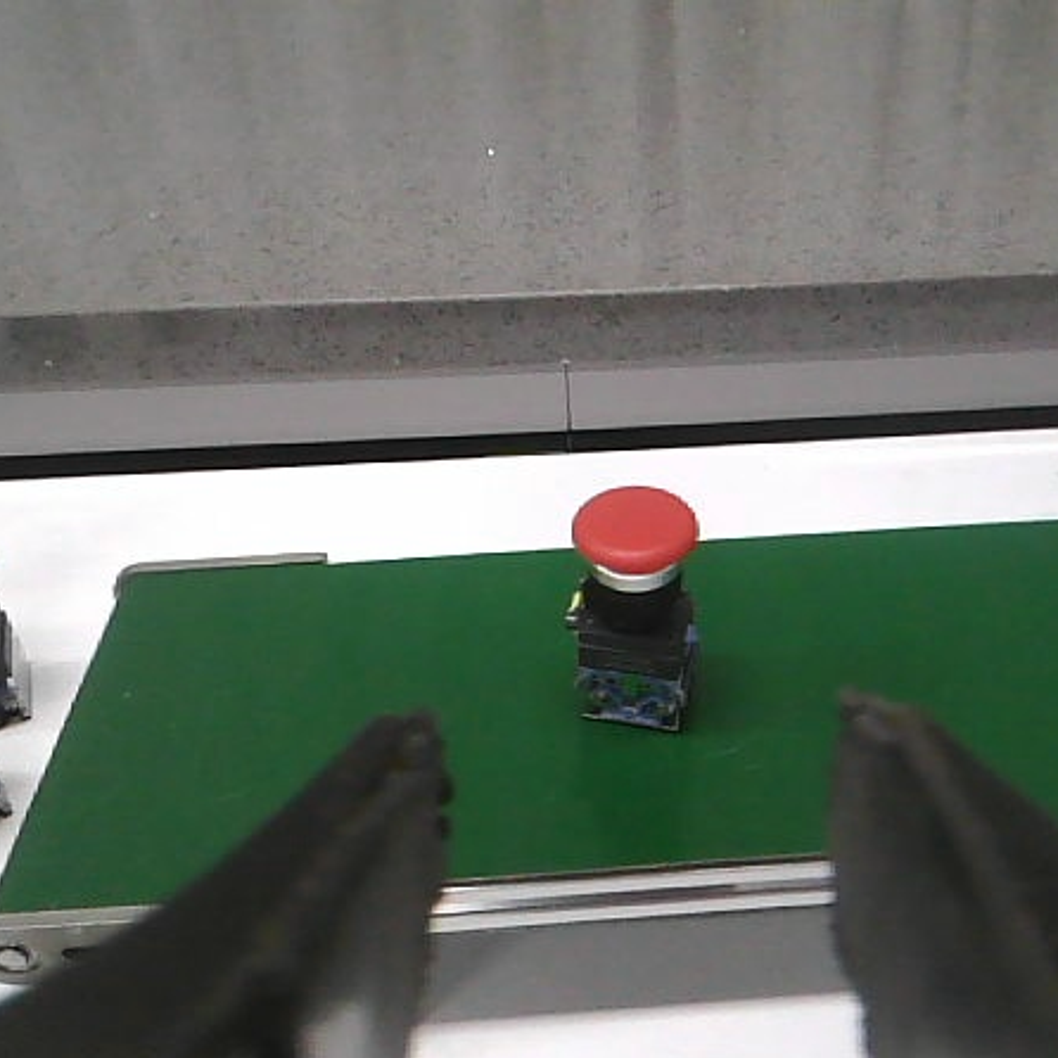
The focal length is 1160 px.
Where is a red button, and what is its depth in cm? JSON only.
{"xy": [639, 532], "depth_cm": 34.0}
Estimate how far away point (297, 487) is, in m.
0.600
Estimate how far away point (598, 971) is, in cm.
38.5
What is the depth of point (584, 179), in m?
0.674
